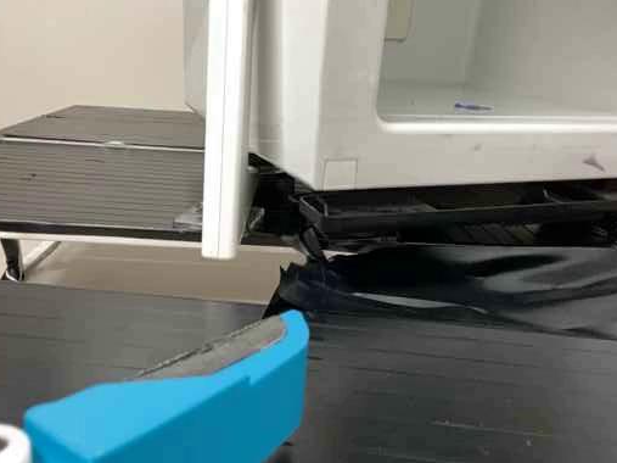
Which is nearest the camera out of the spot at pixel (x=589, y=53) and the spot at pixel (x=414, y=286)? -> The spot at pixel (x=414, y=286) is in front.
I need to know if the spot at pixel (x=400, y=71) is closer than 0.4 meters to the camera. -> nope
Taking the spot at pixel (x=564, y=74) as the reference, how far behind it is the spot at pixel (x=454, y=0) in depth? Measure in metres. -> I'd say 0.079 meters.
